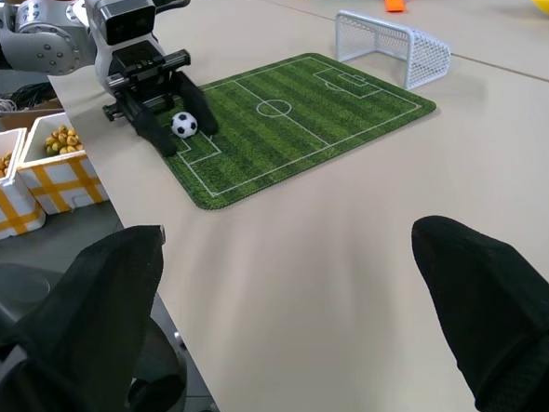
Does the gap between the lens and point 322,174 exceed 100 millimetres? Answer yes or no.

Yes

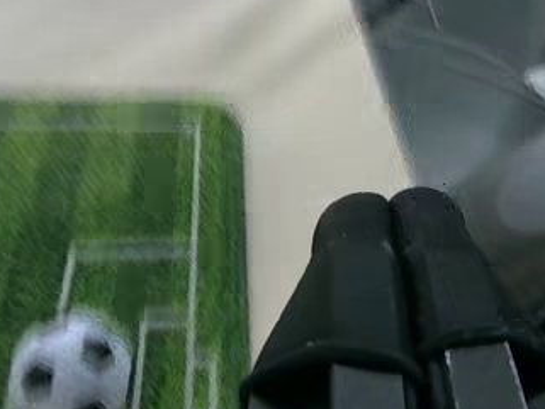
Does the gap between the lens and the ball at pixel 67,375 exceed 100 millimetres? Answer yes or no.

Yes

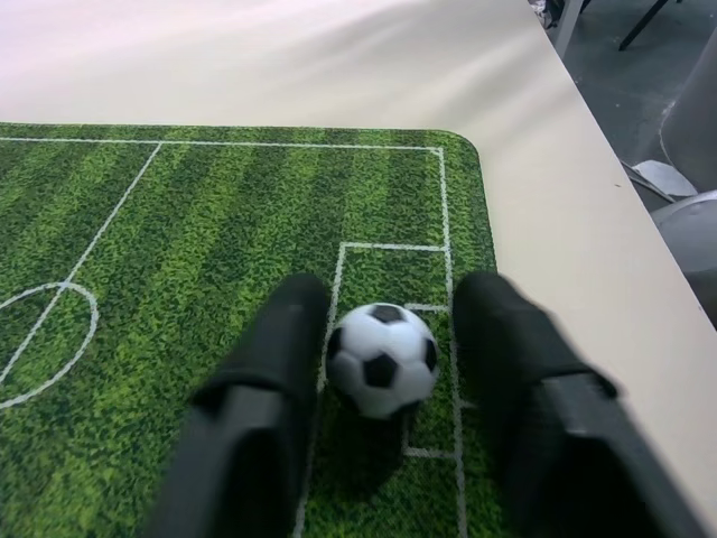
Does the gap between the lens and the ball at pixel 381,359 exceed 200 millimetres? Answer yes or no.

No

